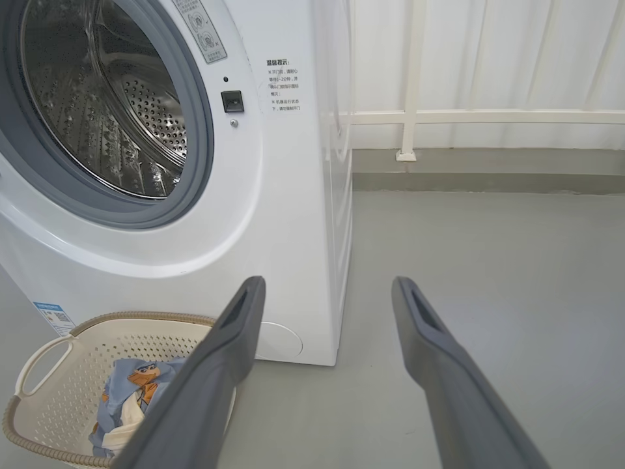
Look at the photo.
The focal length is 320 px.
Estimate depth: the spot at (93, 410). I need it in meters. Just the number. 0.510
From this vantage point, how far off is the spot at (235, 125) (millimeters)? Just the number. 340
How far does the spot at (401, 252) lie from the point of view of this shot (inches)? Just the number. 32.3
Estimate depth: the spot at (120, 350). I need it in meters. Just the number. 0.555
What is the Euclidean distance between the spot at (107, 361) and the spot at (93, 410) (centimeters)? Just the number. 7.5
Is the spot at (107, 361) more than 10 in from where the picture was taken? Yes.
